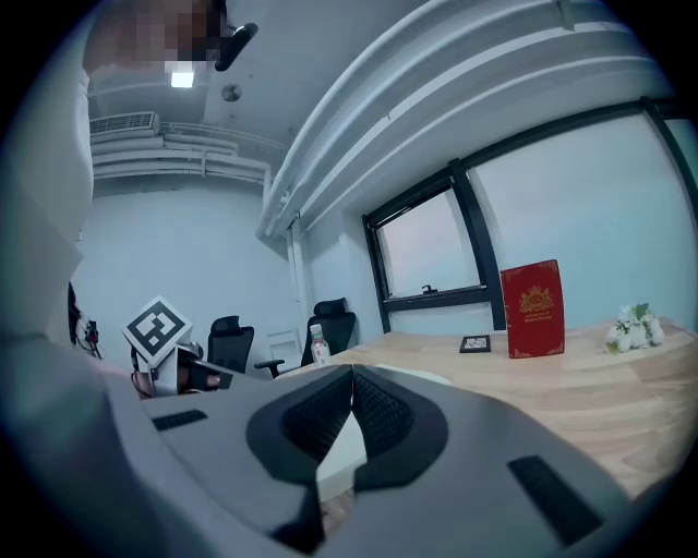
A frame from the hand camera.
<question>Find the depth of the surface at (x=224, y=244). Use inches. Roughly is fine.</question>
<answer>It's about 67in away.</answer>
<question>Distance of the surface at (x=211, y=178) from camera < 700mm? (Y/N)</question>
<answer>N</answer>
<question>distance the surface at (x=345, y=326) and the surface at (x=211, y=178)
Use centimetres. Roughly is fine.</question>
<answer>Straight line: 261cm.</answer>
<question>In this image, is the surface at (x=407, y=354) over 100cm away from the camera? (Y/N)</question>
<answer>N</answer>
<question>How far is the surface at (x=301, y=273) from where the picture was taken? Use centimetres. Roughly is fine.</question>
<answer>The camera is 172cm from the surface at (x=301, y=273).</answer>
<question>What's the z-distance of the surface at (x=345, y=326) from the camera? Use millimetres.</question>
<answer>It's about 1265mm away.</answer>
